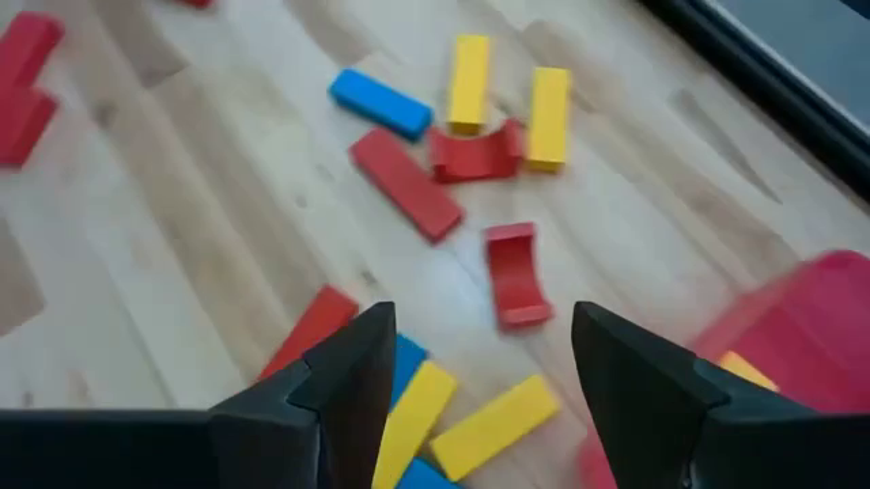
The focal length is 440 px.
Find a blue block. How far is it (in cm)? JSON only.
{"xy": [360, 94], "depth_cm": 32.0}
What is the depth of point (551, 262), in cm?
29.5
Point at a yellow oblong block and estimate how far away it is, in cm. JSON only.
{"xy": [466, 117], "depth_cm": 31.0}
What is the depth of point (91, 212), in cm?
31.8
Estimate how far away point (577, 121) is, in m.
0.323
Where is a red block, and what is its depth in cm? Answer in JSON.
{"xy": [382, 158], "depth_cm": 30.6}
